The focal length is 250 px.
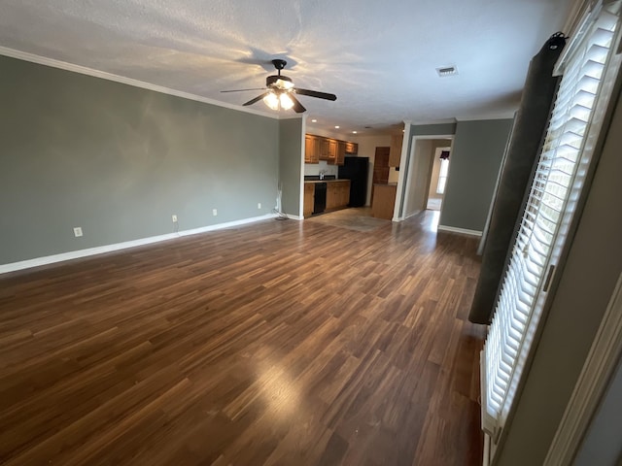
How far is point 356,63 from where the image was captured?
2.57 meters

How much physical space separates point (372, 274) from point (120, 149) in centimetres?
399

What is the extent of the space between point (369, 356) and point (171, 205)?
4045 mm

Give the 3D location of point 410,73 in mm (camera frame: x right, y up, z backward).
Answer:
(1120, 1797, -2771)

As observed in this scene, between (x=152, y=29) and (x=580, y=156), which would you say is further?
(x=152, y=29)

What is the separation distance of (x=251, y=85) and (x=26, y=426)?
3.91 metres

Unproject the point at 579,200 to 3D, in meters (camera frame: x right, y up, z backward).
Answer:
(0.79, 0.10, -0.72)

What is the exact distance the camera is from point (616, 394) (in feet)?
1.97

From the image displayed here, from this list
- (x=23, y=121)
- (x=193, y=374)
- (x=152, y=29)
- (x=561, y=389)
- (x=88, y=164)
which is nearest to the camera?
(x=561, y=389)

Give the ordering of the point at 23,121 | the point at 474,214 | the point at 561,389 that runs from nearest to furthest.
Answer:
the point at 561,389, the point at 23,121, the point at 474,214

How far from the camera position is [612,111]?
2.11ft

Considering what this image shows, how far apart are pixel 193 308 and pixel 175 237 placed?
2.55m

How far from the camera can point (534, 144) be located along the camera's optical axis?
155 cm

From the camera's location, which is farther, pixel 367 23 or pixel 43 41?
pixel 43 41

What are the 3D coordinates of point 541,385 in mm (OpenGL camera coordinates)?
(761, -505, -813)

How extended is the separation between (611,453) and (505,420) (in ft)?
1.22

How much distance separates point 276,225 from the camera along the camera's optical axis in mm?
5578

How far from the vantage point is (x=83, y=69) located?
10.1 ft

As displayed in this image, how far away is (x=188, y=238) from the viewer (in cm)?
449

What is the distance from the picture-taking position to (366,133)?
26.2 ft

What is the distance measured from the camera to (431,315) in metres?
2.38

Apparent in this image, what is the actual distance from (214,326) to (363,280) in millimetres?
1770

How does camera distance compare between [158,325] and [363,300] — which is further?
[363,300]
